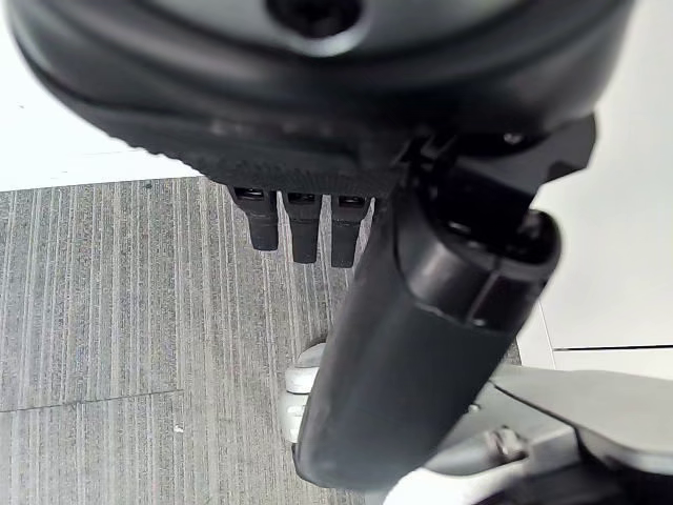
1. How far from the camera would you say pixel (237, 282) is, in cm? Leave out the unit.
62.4
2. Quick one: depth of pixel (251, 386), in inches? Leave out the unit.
22.9
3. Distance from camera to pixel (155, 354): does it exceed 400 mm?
Yes.
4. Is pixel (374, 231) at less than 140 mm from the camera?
Yes.
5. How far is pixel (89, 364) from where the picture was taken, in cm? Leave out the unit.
57.4
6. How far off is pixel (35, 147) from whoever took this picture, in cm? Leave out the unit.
55.5
